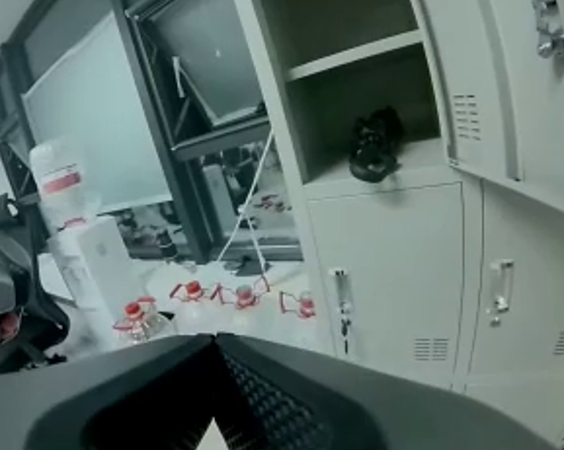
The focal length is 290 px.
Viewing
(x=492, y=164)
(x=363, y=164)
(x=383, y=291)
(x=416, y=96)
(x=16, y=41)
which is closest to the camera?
(x=492, y=164)

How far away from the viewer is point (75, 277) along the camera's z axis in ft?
4.190

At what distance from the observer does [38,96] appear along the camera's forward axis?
5.860 feet

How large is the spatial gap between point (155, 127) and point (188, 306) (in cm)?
92.6

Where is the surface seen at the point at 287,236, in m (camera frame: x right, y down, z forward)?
(0.029, 0.057, 1.436)

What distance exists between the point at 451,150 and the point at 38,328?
175.4 centimetres

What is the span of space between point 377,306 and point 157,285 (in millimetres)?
1311

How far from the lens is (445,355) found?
569 mm

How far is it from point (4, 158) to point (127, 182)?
228.0 centimetres

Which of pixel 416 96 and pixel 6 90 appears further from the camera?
pixel 6 90

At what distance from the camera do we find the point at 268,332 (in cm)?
99.3

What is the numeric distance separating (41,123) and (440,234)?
281.4 cm

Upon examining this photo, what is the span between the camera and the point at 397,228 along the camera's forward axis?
502 mm

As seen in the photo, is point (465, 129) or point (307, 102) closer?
point (465, 129)

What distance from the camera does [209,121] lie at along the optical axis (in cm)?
161.7

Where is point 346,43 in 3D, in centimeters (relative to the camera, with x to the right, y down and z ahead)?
(19.4, -49.2, 73.4)

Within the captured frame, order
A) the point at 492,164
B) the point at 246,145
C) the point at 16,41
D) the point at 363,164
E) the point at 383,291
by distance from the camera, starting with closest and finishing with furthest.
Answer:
the point at 492,164
the point at 363,164
the point at 383,291
the point at 246,145
the point at 16,41

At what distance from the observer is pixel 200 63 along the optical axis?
138.7 centimetres

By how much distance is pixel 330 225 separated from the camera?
0.543 meters

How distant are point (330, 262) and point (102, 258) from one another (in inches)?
47.92

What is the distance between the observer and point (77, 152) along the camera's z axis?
48.01 inches

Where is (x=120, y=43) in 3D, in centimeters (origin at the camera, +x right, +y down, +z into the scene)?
(-89.5, -104.4, 132.5)

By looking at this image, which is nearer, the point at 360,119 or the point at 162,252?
the point at 360,119
